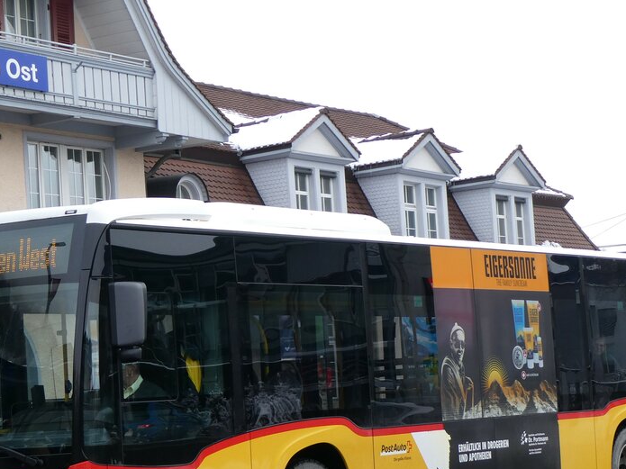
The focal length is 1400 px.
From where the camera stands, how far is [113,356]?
984cm

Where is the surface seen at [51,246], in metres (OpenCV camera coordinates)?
(-1.89, 0.08, 10.04)

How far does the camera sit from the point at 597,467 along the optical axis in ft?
51.1

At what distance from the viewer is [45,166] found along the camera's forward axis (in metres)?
25.5

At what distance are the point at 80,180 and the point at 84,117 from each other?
1.55 meters

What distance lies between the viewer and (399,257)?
515 inches

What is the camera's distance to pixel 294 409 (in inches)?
454

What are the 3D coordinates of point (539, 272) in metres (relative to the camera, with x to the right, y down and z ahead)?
(2.44, 0.41, 15.19)

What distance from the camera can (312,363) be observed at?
38.7ft

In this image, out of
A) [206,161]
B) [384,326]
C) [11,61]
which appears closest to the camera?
[384,326]

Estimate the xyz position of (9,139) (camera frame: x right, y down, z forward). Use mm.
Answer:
(-5401, -1702, 24755)

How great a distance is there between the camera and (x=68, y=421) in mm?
9670

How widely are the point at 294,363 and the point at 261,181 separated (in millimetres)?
20546

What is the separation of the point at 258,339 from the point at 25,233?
2145 mm

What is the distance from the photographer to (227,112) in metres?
35.4

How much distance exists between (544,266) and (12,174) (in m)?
12.3

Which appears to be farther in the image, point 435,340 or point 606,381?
point 606,381

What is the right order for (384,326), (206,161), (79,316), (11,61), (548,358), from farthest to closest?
(206,161), (11,61), (548,358), (384,326), (79,316)

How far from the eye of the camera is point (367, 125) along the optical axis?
4227 cm

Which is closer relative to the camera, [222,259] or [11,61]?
[222,259]

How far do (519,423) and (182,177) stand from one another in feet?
51.7

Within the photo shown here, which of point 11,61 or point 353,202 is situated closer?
point 11,61

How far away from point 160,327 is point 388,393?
2.96 metres
